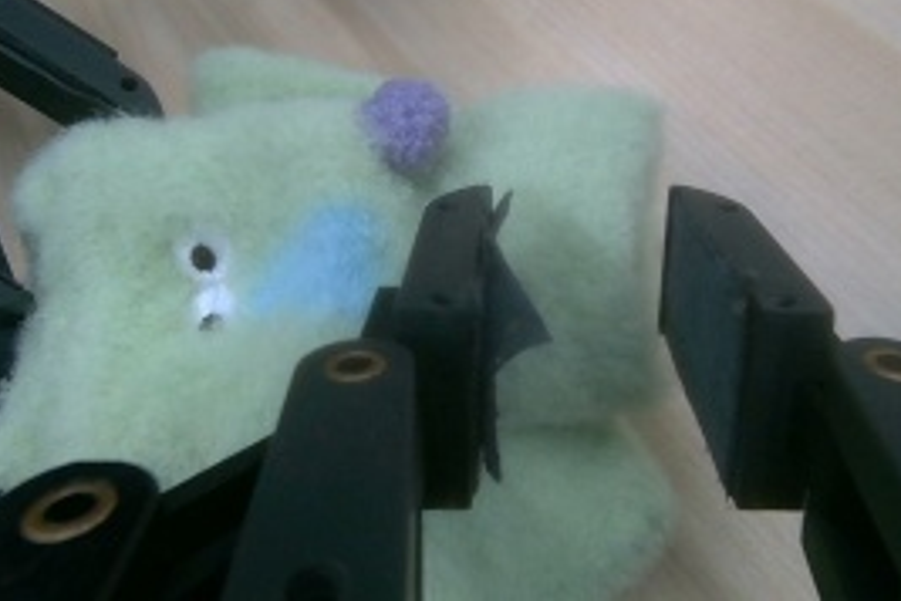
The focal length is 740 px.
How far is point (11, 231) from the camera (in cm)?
18.5
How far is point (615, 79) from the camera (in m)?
0.169
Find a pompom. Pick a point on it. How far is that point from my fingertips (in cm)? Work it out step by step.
Where the fingertips would meet: at (569, 238), depth ≈ 11.2 cm
Pompom: at (403, 123), depth ≈ 9.5 cm
Ahead = object depth − fingertip depth = 9.5 − 11.2 = -1.7 cm
Right of the fingertips ≈ -2.3 cm
Down from the fingertips ≈ -1.6 cm
Distance = √(ahead² + right² + down²) = √((-1.7)² + (-2.3)² + (-1.6)²) = 3.3 cm
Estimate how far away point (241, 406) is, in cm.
8.8
